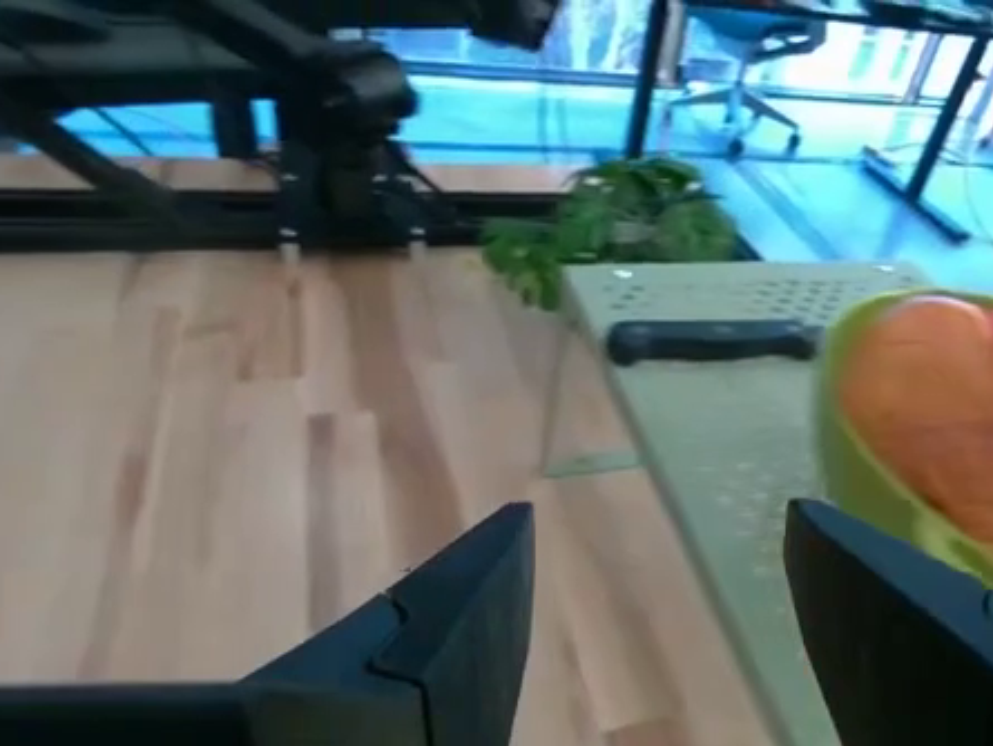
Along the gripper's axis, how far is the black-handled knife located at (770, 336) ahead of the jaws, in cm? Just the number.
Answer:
24
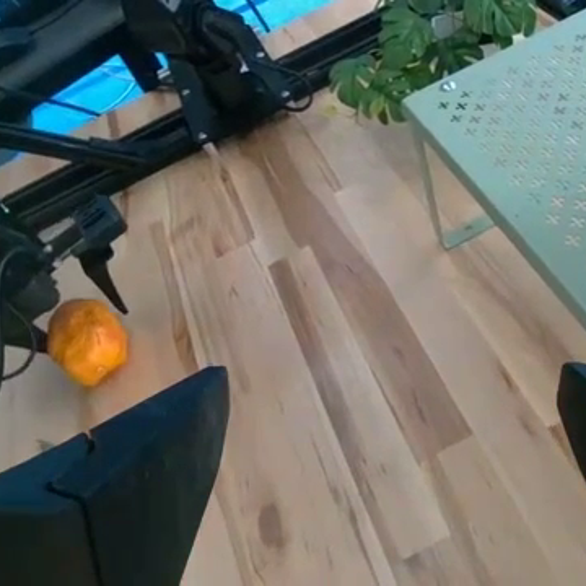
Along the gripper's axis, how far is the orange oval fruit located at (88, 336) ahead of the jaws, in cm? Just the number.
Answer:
31
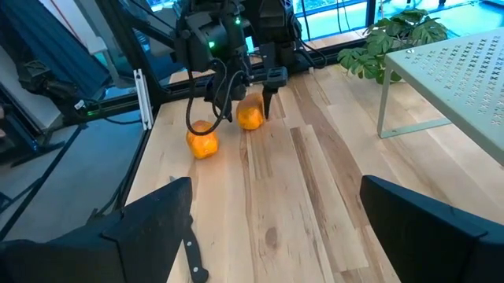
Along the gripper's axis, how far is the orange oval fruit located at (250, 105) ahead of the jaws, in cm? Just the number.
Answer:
41
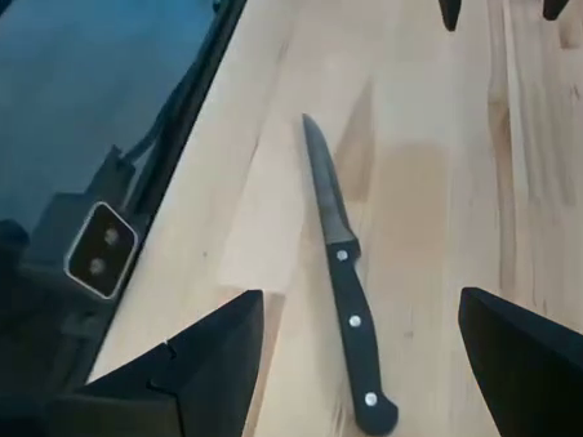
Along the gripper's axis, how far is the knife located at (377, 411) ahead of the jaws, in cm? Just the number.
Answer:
6
